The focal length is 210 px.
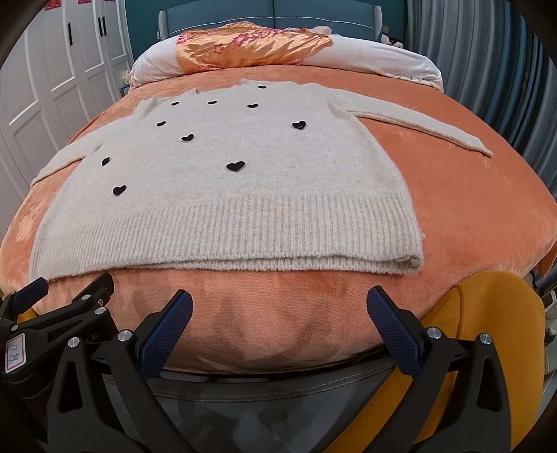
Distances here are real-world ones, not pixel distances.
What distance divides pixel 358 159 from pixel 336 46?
0.87 metres

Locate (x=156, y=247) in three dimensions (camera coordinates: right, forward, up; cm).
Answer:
(-10.4, 16.1, -1.8)

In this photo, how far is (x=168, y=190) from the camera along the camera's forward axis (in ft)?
0.67

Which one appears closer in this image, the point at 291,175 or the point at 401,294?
the point at 401,294

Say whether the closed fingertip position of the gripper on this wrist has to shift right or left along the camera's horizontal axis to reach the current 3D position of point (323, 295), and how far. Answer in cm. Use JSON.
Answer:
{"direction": "right", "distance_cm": 3.1}

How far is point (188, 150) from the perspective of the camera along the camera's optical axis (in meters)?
0.26

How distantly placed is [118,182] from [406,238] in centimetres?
33.1

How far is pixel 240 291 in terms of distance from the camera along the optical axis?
0.15 m

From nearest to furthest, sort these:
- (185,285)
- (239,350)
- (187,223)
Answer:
1. (239,350)
2. (185,285)
3. (187,223)

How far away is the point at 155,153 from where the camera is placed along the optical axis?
0.26m

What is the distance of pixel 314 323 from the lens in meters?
0.14

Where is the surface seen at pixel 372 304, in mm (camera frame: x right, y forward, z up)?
(50, 100, -41)

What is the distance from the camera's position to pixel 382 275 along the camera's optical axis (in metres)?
0.15

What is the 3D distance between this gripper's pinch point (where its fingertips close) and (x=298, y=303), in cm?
2.7

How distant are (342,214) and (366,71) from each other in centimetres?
99.3

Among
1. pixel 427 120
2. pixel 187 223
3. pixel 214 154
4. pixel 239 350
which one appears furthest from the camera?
pixel 427 120

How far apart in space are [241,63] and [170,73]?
0.38 m

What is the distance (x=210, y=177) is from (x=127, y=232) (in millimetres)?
104

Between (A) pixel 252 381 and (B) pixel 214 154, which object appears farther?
(B) pixel 214 154

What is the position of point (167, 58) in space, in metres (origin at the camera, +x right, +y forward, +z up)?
(-0.553, 0.712, 0.842)

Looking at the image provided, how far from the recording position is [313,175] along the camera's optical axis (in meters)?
0.21

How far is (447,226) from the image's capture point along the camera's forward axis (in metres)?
0.17

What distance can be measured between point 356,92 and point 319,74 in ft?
0.85

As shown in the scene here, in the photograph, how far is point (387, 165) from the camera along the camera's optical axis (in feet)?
0.68

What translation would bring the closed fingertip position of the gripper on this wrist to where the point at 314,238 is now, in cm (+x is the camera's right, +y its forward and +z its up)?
(2.7, 3.3, 2.8)

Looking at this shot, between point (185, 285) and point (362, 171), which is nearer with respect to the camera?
point (185, 285)

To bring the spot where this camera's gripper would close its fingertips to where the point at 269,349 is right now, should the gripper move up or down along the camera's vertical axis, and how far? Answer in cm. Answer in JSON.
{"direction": "down", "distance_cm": 4.8}
